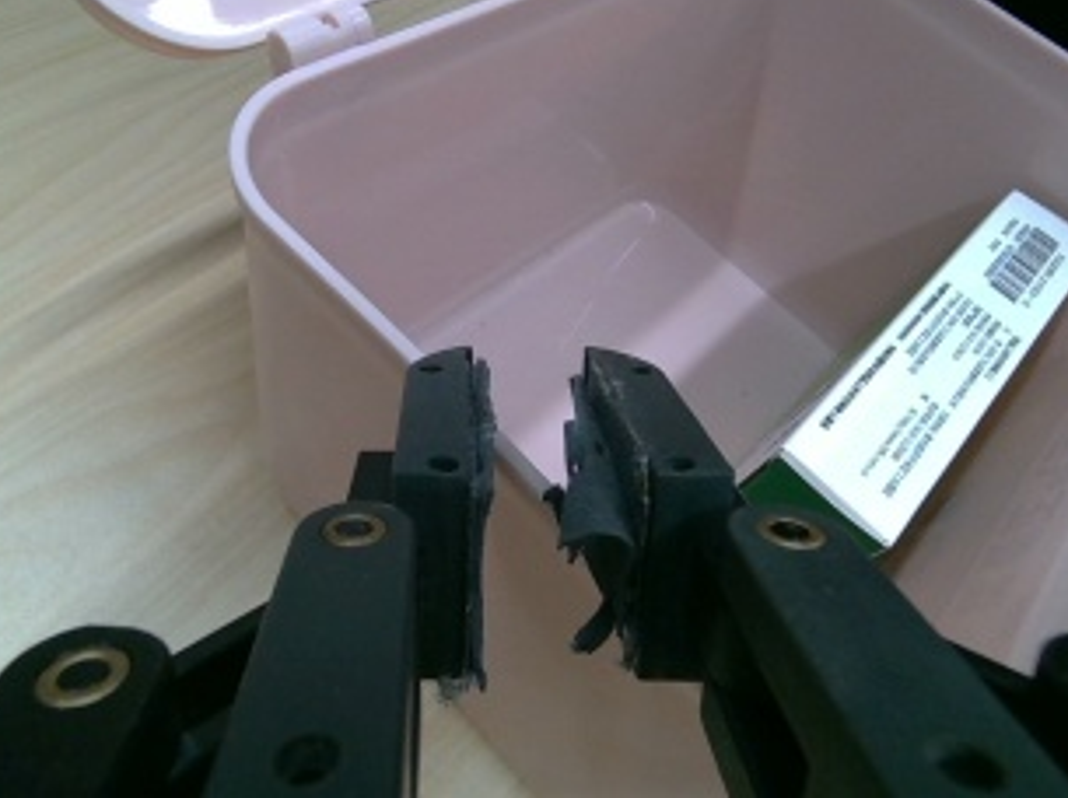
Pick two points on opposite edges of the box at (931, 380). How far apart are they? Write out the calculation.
Actual span ~ 2.9 cm
Edges: (880, 332), (977, 423)
Span in pixels = sqrt((977 - 880)**2 + (423 - 332)**2) = 133 px
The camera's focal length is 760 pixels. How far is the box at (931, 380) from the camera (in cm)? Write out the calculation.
Distance from the camera = focal length * actual span / span in pixels = 760 * 2.9 / 133 = 16.6 cm
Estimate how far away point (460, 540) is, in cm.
7.7
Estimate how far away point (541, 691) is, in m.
0.150
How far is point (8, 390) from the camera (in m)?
0.228
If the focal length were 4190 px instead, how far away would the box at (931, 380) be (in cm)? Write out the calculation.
Distance from the camera = focal length * actual span / span in pixels = 4190 * 2.9 / 133 = 91.4 cm
